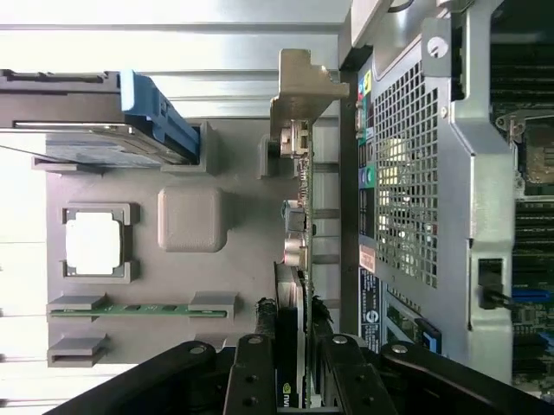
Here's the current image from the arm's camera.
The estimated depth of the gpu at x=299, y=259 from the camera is 156 mm.
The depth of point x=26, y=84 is 135 mm.
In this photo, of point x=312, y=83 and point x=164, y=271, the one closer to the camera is point x=312, y=83.
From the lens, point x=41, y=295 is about 291 mm away.
